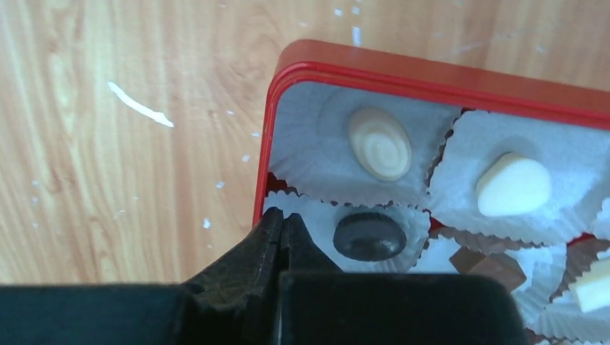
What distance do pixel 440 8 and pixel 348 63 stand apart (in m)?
0.054

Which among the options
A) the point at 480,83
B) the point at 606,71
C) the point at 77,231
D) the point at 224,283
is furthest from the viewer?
the point at 77,231

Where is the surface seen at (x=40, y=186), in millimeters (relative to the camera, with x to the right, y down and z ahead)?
(-142, 8, 200)

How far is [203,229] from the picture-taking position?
21.2 cm

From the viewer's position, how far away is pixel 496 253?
0.650 feet

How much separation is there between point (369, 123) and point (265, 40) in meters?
0.059

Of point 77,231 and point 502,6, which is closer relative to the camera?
point 502,6

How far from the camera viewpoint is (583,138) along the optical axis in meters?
0.171

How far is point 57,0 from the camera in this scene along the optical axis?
0.160 meters

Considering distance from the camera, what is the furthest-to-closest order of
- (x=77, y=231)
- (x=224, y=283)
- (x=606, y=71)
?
(x=77, y=231) > (x=606, y=71) > (x=224, y=283)

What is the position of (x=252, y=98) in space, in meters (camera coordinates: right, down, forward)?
(-0.025, -0.035, 0.180)

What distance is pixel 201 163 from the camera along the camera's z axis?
0.195 meters

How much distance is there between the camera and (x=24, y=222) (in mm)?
209

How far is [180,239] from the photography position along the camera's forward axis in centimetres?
21.5

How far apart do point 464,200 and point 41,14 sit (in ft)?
0.699

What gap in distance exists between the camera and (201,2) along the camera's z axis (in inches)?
6.36

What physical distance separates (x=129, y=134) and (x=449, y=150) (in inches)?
6.11

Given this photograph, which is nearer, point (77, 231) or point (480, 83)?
point (480, 83)

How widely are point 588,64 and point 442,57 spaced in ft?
0.221

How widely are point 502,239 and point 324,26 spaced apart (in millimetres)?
139

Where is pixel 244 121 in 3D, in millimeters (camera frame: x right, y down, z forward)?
(-30, -25, 185)

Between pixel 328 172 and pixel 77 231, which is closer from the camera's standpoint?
pixel 328 172

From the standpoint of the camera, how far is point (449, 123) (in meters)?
0.171
